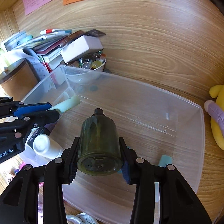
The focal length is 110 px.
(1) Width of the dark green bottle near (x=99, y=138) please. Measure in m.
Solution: approx. 0.035 m
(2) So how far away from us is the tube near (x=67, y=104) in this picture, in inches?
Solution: approx. 5.9 in
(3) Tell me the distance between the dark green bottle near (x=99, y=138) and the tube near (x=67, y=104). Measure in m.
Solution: approx. 0.084 m
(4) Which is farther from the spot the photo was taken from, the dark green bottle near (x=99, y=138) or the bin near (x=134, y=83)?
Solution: the bin
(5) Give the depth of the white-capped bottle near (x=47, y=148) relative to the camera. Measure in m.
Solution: approx. 0.116 m
